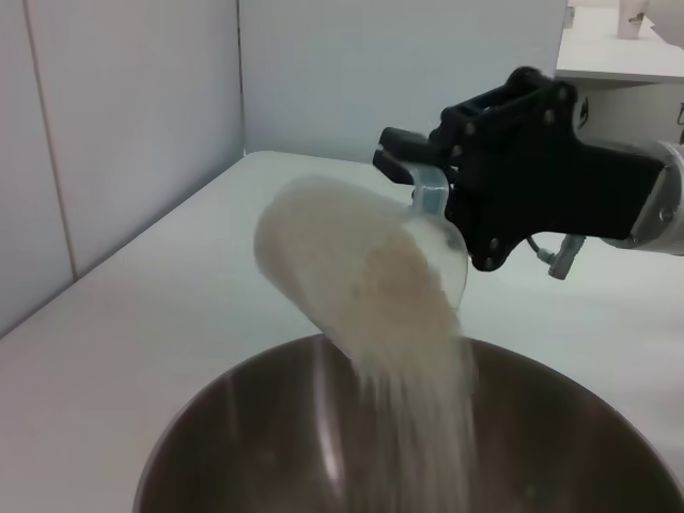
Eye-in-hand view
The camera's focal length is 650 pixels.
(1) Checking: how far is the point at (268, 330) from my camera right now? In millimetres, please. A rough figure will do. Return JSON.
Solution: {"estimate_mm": 516}
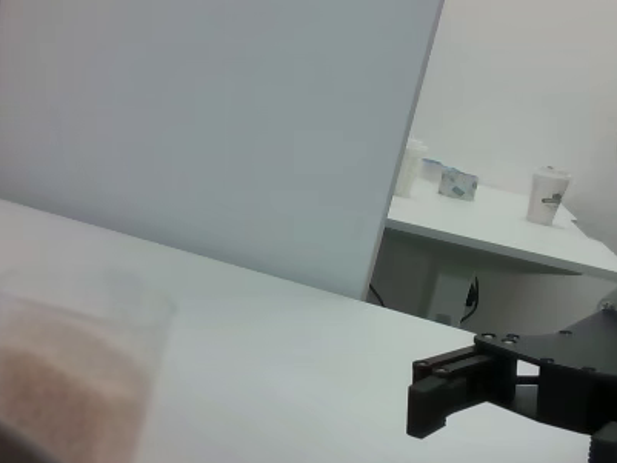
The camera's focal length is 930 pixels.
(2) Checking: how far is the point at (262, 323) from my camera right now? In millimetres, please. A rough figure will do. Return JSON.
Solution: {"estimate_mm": 668}
